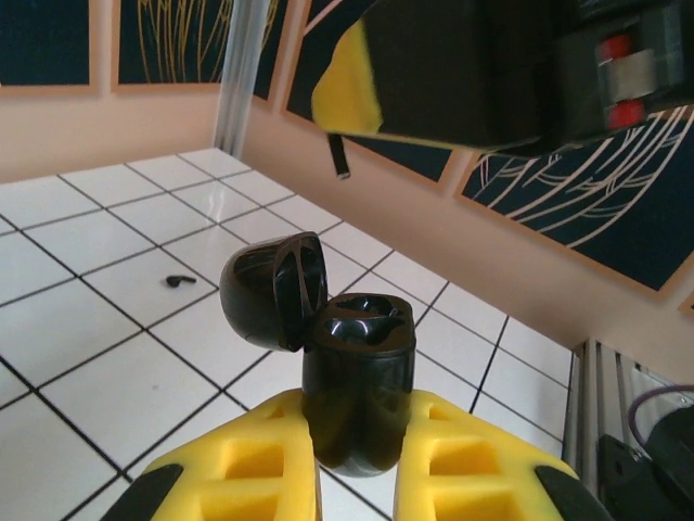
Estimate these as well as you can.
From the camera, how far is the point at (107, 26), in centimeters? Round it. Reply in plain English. Seen from the camera, the point at (107, 26) lies at a depth of 55 centimeters.
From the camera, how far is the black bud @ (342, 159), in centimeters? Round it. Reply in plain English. Seen from the camera, the black bud @ (342, 159) lies at a depth of 17 centimeters.
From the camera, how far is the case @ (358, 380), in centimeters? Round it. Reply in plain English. Seen from the camera, the case @ (358, 380) lies at a depth of 7 centimeters.
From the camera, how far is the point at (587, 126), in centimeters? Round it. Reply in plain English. Seen from the camera, the point at (587, 126) lies at a depth of 10 centimeters.
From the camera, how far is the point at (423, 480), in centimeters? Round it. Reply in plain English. Seen from the camera, the point at (423, 480) lies at a depth of 6 centimeters.
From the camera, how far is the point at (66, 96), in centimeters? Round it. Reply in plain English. Seen from the camera, the point at (66, 96) lies at a depth of 55 centimeters.
